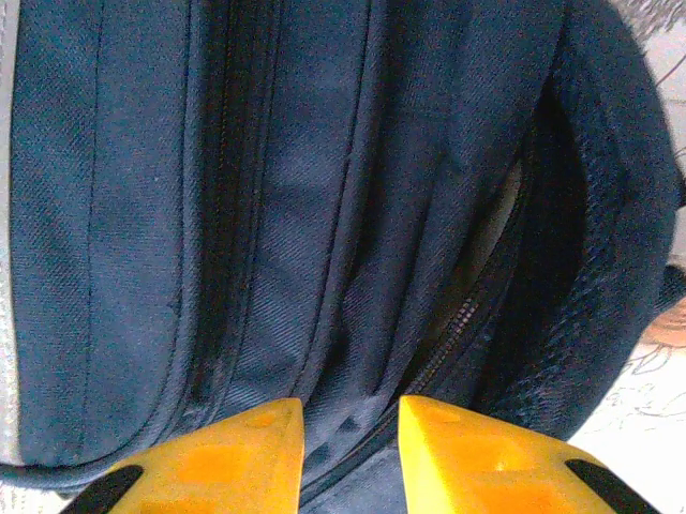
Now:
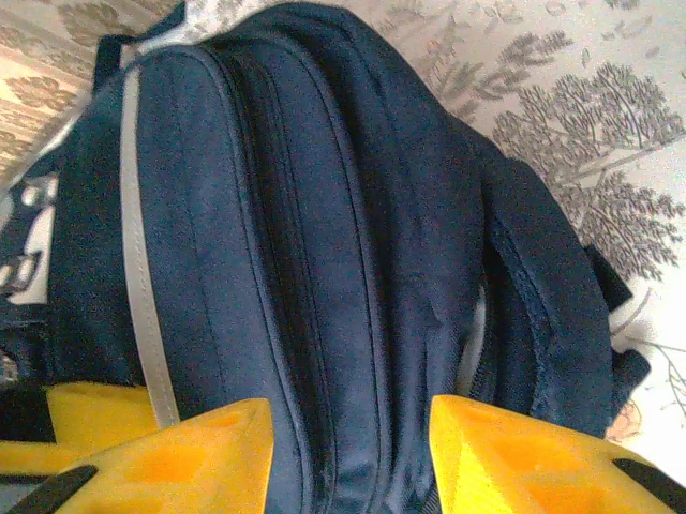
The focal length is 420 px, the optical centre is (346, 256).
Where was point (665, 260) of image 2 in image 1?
out of view
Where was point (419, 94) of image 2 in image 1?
out of view
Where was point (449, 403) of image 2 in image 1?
on the gripper
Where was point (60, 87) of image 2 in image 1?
out of view
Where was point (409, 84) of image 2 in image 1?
out of view
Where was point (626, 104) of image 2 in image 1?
out of view
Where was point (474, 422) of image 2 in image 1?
on the gripper
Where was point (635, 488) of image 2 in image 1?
on the gripper
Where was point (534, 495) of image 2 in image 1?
on the gripper
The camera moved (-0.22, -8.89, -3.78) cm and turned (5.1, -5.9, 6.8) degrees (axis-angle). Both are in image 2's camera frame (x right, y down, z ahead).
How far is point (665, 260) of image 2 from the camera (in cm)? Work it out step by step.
Same point in image 1: out of view, so can't triangulate
Estimated depth ~ 16.8 cm
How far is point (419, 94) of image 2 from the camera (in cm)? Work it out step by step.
Same point in image 1: out of view, so can't triangulate
Estimated depth ~ 15.1 cm
